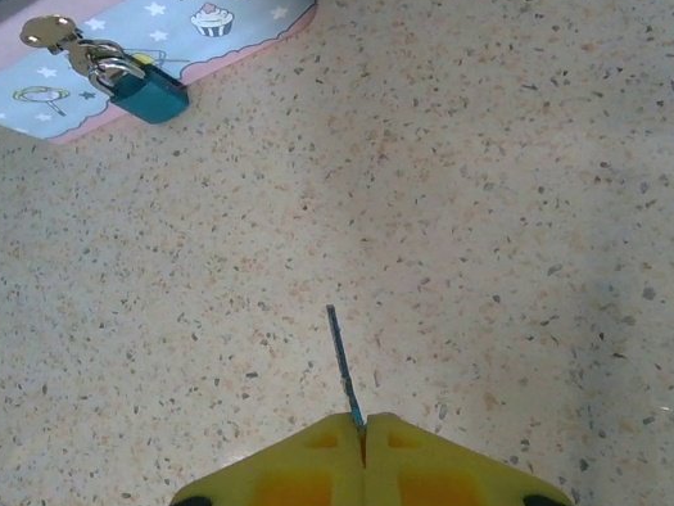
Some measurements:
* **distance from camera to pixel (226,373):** 21.4 cm
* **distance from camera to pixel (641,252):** 15.5 cm
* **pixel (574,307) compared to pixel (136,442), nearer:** pixel (574,307)
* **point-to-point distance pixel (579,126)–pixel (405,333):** 9.4 cm
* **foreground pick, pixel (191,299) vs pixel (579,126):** pixel (579,126)
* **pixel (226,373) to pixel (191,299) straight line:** 3.7 cm
